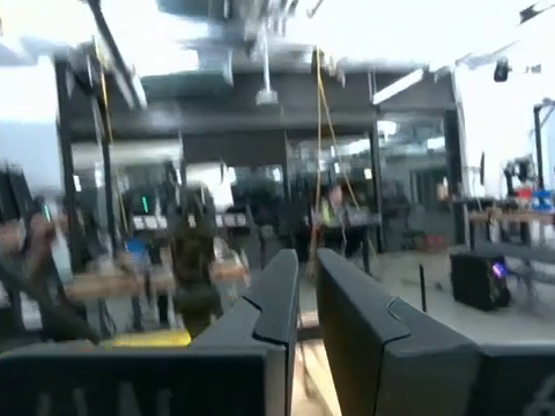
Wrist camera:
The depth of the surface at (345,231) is 437 cm.
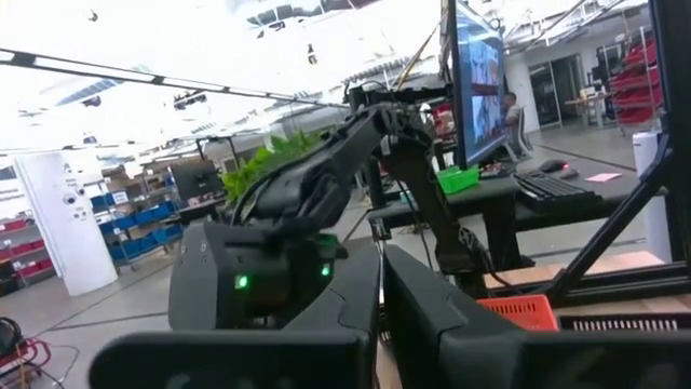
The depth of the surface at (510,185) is 98 cm.
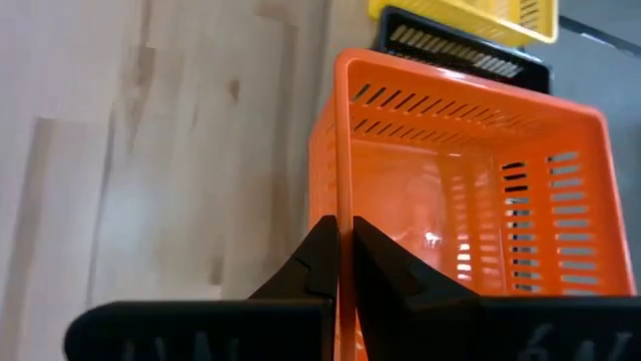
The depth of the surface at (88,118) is 23 cm.
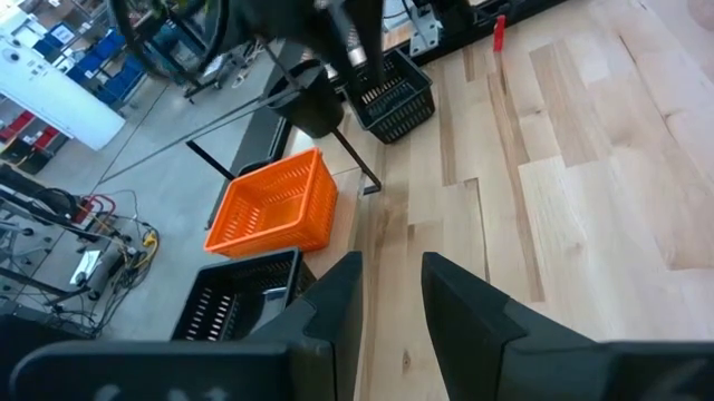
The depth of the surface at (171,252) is 257 cm.
